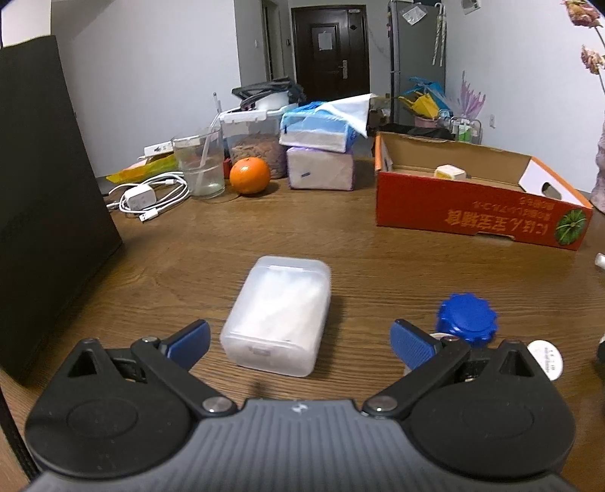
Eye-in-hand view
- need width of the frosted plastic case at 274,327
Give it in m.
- I'd estimate 0.062 m.
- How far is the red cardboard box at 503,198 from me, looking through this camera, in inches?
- 10.3 in from the camera.
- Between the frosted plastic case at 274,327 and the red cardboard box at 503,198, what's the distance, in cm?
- Just about 28.4 cm.
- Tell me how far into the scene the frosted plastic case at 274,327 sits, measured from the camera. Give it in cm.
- 17.4 cm, roughly.
